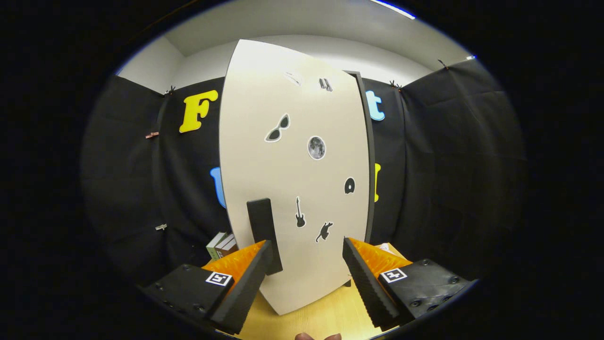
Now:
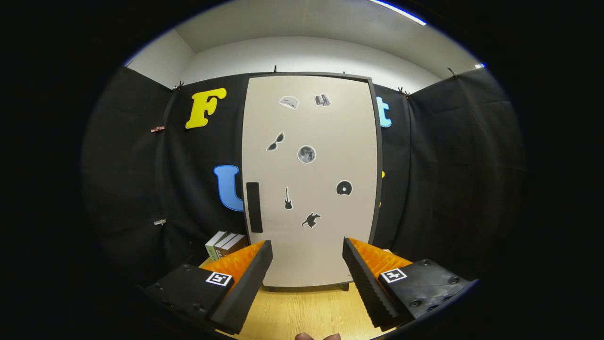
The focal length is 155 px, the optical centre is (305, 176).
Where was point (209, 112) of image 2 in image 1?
[202, 115]
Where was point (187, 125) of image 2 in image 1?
[180, 129]
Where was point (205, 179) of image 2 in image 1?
[202, 182]
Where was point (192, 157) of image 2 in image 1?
[186, 159]
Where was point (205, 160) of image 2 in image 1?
[200, 163]
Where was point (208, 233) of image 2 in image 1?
[209, 235]
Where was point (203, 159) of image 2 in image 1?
[199, 163]
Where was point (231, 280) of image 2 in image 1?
on the gripper
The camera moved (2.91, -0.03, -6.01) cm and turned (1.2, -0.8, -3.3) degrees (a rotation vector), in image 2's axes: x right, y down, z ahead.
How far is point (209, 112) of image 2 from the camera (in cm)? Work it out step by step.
Match in image 1: (202, 115)
Lens distortion: too large to triangulate
Depth by eye ≈ 75.4 cm
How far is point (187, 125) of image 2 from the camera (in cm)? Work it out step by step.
Match in image 1: (180, 129)
Lens distortion: too large to triangulate
Depth by eye ≈ 73.9 cm
